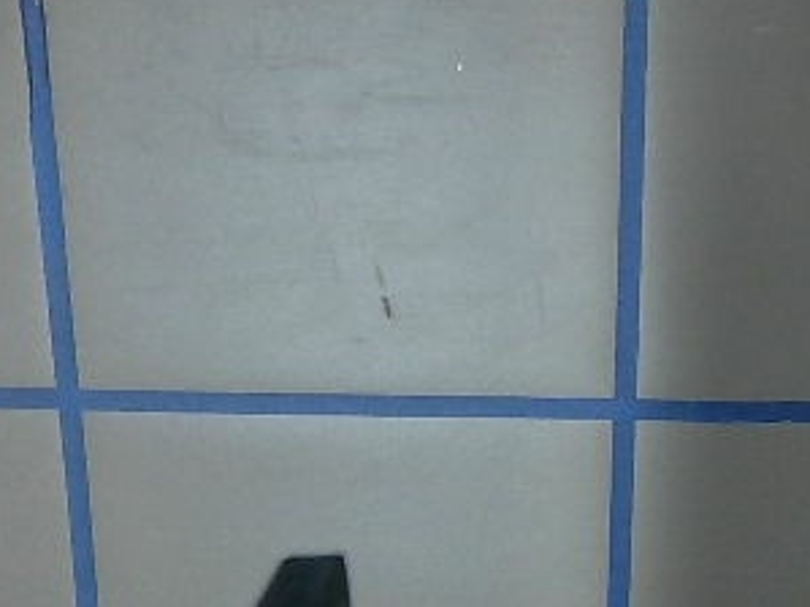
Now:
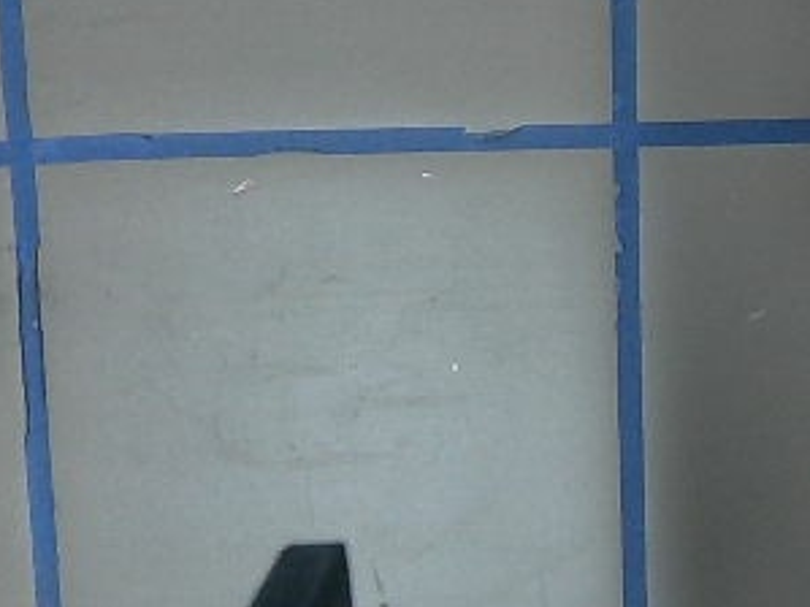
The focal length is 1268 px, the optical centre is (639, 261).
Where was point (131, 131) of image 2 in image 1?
out of view
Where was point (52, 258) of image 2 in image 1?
out of view
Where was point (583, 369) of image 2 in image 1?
[588, 75]
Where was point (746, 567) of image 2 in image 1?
[737, 278]
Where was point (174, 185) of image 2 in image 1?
out of view
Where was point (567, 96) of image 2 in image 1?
out of view
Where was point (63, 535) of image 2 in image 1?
[70, 215]
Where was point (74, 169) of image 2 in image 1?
out of view
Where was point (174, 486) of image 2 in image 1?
[179, 172]
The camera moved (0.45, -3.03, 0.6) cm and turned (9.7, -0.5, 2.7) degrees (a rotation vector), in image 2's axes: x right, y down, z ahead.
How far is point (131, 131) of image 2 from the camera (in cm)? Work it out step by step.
In image 1: out of view, so can't triangulate
Depth by eye ≈ 50.2 cm
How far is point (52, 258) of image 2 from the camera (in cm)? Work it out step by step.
In image 1: out of view, so can't triangulate
Depth by eye ≈ 50.6 cm
